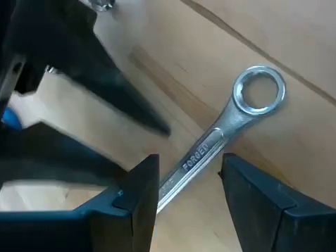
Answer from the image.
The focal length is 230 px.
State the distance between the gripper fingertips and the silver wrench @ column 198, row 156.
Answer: 4 millimetres
